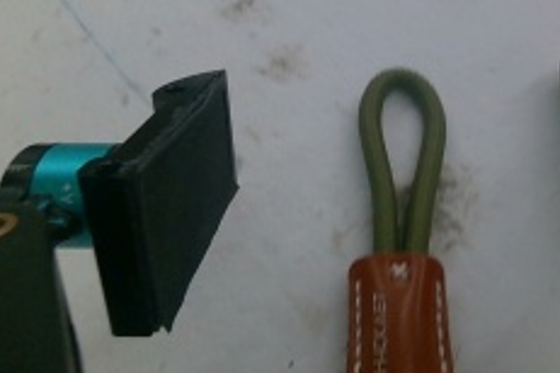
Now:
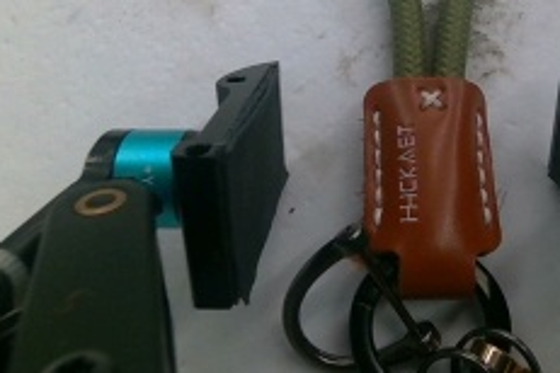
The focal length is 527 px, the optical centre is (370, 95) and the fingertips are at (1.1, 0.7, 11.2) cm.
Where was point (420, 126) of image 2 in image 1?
[391, 293]
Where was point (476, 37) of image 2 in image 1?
[440, 215]
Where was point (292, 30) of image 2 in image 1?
[296, 210]
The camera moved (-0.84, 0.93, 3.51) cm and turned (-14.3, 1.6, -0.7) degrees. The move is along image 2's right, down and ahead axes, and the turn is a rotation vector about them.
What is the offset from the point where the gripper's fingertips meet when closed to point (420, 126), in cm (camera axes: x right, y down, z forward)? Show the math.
Match in image 1: (391, 293)
Lens distortion: small
Corrected for the turn = (391, 293) rotated by (14.3, -1.6, 0.7) degrees = (374, 153)
Parallax in x = 374 - 420 = -46 px
Pixels from centre = 374 - 370 = 4 px
Depth = (focal length * move right - pixels from centre * move ahead) / parallax = (527 * (-0.84) - 4 * 3.51) / (-46) = (-442.68 - 14.04) / (-46) = -456.72 / (-46) = 9.9 cm
Right of the camera = (x - centre x) * depth / focal length = (420 - 370) * 9.9 / 527 = 0.9 cm
Down from the camera = (y - centre y) * depth / focal length = (126 - 95) * 9.9 / 527 = 0.6 cm
From the fingertips = (right, down, depth) - fingertips = (0.9, 0.6, 9.9) - (1.1, 0.7, 11.2) = (-0.2, -0.1, -1.3) cm
If I closed now, would that point be between the fingertips? yes
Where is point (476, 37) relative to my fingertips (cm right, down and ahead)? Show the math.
Match in image 1: (440, 215)
Lens distortion: small
Corrected for the turn = (440, 215) rotated by (14.3, -1.6, 0.7) degrees = (423, 82)
Parallax in x = 423 - 476 = -53 px
Pixels from centre = 423 - 370 = 53 px
Depth = (focal length * move right - pixels from centre * move ahead) / parallax = (527 * (-0.84) - 53 * 3.51) / (-53) = (-442.68 - 186.03) / (-53) = -628.71 / (-53) = 11.9 cm
Right of the camera = (x - centre x) * depth / focal length = (476 - 370) * 11.9 / 527 = 2.4 cm
Down from the camera = (y - centre y) * depth / focal length = (37 - 95) * 11.9 / 527 = -1.3 cm
From the fingertips = (right, down, depth) - fingertips = (2.4, -1.3, 11.9) - (1.1, 0.7, 11.2) = (1.3, -2.0, 0.7) cm
If I closed now, would that point be between the fingertips? maybe
